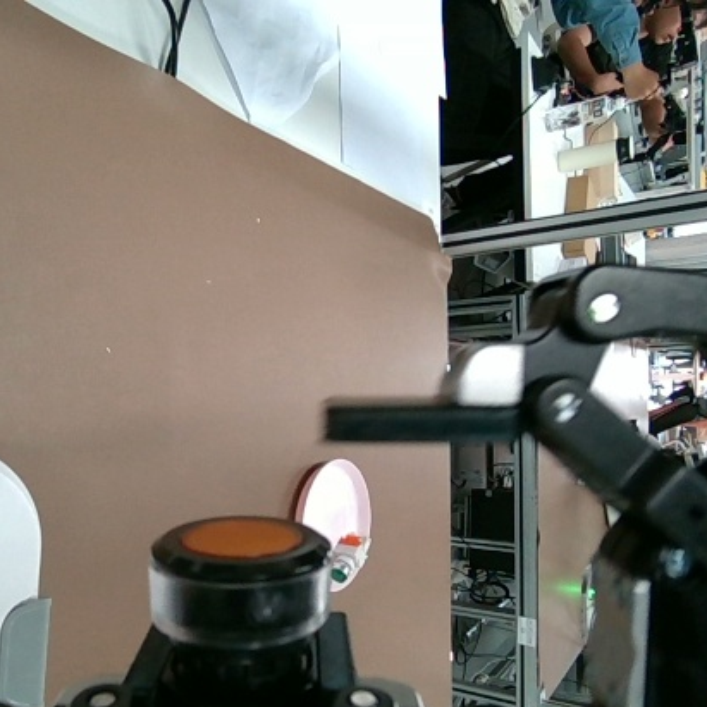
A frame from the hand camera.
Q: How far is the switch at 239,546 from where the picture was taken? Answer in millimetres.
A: 129
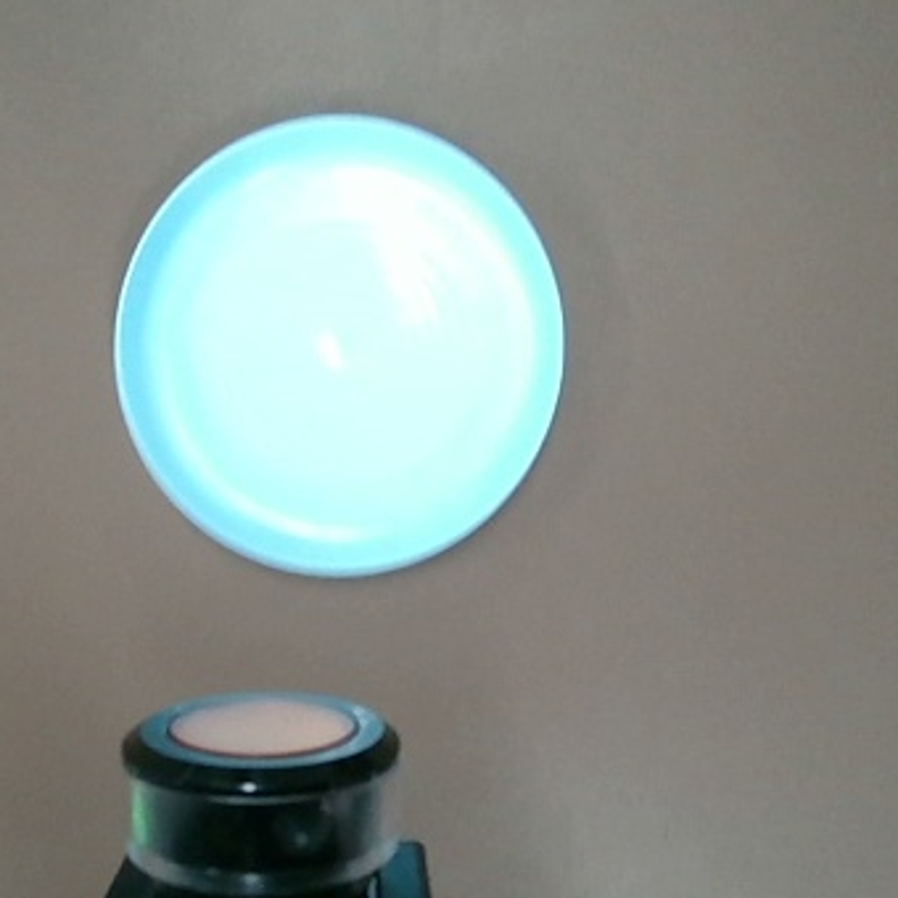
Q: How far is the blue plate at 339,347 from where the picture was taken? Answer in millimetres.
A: 437
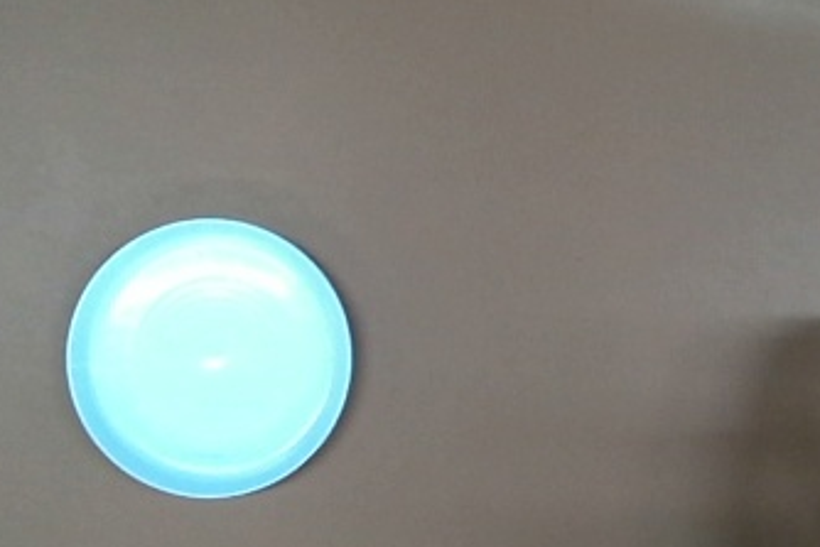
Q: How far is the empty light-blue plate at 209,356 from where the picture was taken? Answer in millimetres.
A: 644
